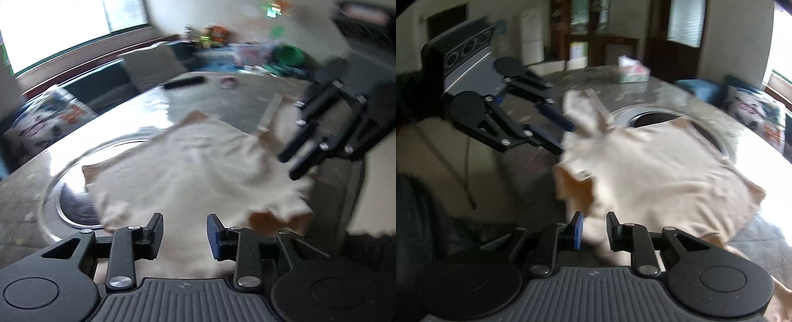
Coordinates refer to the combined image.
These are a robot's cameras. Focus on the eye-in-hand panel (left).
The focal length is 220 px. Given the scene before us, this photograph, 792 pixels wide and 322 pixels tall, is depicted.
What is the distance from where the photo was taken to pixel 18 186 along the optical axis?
395 mm

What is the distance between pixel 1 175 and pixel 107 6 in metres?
2.538

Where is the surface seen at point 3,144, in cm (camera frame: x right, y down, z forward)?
(-146.6, -13.6, 118.3)

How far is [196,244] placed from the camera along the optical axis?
219mm

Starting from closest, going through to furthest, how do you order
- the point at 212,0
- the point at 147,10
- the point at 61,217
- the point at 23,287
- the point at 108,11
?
the point at 23,287 → the point at 61,217 → the point at 212,0 → the point at 108,11 → the point at 147,10

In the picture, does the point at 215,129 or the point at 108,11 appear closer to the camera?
the point at 215,129

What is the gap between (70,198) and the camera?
332 millimetres

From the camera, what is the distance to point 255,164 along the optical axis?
31.1cm

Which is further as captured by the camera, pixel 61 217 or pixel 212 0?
pixel 212 0

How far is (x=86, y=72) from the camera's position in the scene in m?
1.911

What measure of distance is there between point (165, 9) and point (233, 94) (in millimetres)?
2703

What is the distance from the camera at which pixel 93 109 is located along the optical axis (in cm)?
177.5

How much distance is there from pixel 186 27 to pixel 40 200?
8.701 ft

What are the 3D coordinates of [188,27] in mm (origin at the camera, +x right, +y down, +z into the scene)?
(-95, -1639, 2352)

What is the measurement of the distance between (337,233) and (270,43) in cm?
202.2

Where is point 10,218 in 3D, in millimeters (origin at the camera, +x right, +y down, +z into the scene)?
(-365, 111, 304)

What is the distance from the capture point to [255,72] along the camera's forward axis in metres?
1.670

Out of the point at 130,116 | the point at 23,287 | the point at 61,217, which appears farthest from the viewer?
the point at 130,116

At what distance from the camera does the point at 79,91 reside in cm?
165.2

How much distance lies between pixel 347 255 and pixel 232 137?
0.878ft

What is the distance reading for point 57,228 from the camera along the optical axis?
0.277 metres

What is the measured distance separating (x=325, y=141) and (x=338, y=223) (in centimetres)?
9.7

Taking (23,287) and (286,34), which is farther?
(286,34)
